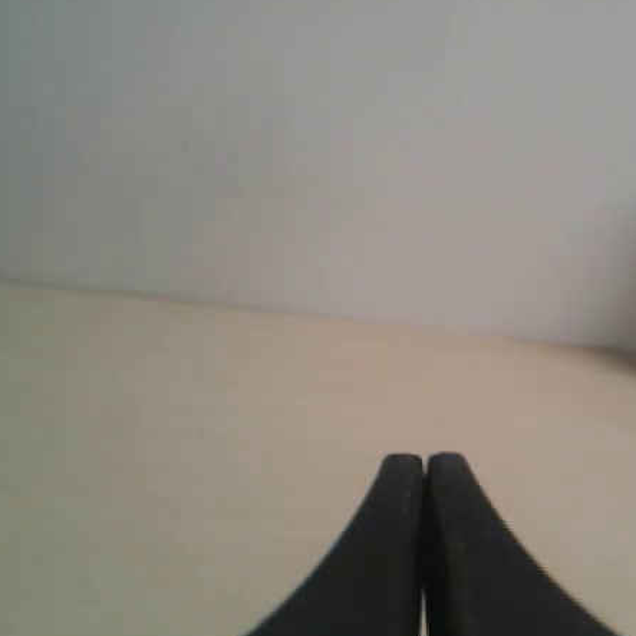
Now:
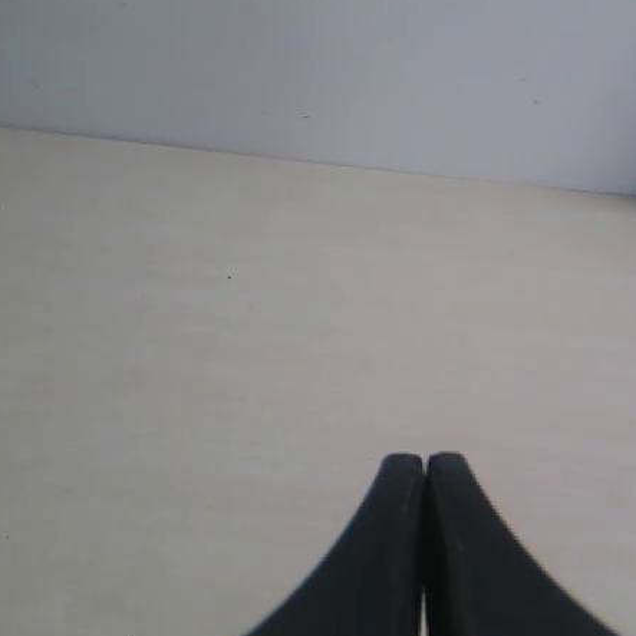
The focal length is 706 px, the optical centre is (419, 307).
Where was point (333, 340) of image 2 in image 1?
[306, 498]
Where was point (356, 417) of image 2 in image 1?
hidden
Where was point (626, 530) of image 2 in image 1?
out of view
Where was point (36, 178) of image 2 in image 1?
[27, 331]
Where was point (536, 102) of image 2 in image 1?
[497, 264]
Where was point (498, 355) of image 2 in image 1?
hidden
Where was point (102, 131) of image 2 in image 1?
[93, 283]
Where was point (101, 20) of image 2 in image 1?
[101, 187]
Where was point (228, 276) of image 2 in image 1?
[208, 431]
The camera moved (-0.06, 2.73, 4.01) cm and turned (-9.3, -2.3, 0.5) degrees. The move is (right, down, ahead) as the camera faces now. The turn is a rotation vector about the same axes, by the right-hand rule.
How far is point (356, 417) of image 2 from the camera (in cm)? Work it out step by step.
In image 1: hidden, so can't triangulate
Depth by eye ≈ 38.2 cm
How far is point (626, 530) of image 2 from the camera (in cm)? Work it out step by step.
In image 1: out of view, so can't triangulate
Depth by eye ≈ 33.5 cm
